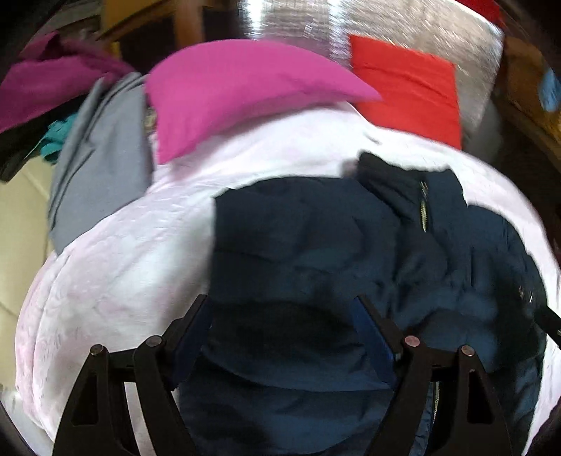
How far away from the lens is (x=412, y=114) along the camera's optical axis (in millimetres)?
431

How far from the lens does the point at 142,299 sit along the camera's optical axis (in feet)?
0.63

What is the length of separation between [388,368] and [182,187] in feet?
1.14

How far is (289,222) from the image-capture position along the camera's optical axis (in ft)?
0.68

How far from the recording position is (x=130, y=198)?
302 mm

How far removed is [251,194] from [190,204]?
11.1cm

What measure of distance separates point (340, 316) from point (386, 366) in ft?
0.30

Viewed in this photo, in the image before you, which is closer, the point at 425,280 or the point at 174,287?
the point at 425,280

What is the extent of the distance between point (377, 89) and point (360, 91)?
0.874 ft

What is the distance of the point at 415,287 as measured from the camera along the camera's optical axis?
0.17 meters

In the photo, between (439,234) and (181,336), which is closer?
(181,336)

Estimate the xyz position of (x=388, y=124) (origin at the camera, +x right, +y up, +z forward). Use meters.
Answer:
(0.279, 0.294, 0.442)

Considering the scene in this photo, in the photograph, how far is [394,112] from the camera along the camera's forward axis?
17.28 inches

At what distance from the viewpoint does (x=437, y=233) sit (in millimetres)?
199

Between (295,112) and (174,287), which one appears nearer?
(174,287)

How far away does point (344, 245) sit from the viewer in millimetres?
190

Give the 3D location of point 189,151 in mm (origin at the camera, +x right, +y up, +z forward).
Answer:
(-116, 115, 245)

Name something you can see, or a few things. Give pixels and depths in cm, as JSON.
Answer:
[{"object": "pale pink blanket", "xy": [122, 274], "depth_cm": 21.3}, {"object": "navy jacket", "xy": [315, 245], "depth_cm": 19.1}]
